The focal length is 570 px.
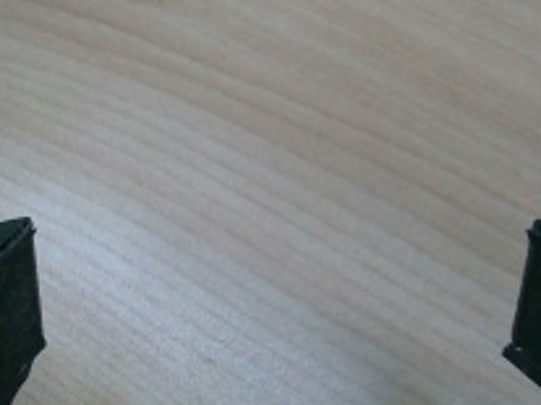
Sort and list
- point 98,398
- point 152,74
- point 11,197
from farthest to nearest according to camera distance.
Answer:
point 152,74
point 11,197
point 98,398

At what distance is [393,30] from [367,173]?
5.6 centimetres

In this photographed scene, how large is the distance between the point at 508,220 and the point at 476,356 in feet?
0.130

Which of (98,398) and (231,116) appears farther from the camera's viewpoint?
(231,116)

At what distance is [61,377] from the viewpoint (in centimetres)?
13.3

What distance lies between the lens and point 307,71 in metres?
0.179

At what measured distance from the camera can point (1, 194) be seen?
0.500ft

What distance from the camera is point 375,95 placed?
176mm

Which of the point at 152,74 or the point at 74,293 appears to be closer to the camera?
the point at 74,293

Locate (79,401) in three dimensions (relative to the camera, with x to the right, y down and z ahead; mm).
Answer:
(-45, 47, 131)

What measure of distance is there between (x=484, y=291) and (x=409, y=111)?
5.8cm

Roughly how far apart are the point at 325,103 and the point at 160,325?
3.23 inches

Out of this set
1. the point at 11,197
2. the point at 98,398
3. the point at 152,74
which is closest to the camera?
the point at 98,398

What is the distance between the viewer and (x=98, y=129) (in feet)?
0.539

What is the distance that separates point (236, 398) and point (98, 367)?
3.4 cm

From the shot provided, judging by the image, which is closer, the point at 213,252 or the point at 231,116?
the point at 213,252

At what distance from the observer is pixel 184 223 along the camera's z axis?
0.152 meters

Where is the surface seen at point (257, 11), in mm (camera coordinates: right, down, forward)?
(-5, -63, 190)

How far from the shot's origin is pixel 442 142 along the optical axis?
170 millimetres

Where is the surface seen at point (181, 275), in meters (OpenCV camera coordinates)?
(-0.023, 0.019, 0.146)

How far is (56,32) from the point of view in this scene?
0.180 metres

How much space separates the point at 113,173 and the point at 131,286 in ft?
0.112

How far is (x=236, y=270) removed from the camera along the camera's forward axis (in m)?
0.147
